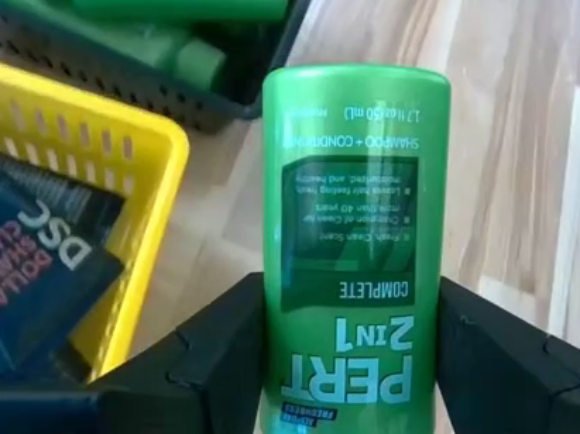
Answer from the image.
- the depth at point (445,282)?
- 99 mm.
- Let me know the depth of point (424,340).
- 88 mm.
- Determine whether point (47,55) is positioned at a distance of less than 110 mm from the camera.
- No.
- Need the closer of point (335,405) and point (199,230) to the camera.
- Point (335,405).
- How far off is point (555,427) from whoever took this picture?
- 57 mm.
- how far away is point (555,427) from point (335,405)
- 39 mm.
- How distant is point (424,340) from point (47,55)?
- 174 mm.
